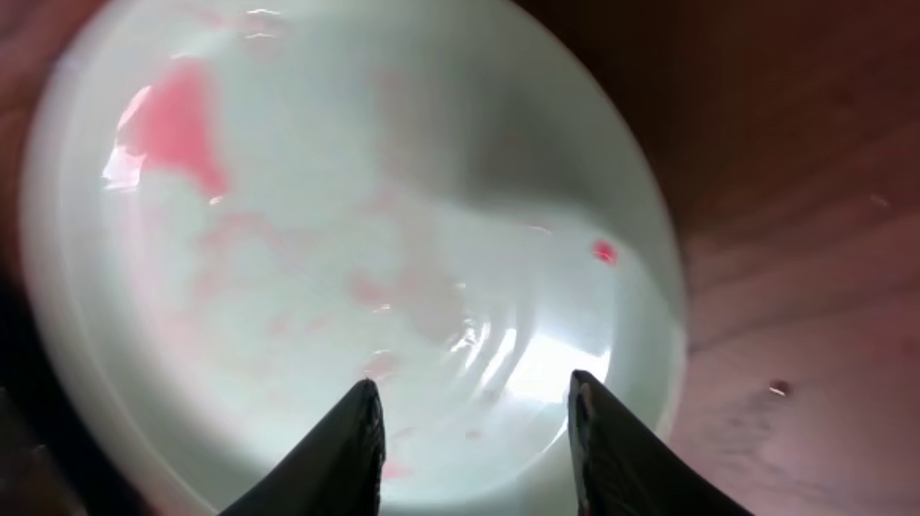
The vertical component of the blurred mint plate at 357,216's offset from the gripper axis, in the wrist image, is 1.3 cm up.
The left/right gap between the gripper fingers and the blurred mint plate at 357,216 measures 3.0 cm to the left.
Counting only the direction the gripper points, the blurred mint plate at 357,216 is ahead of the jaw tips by 6.4 cm.
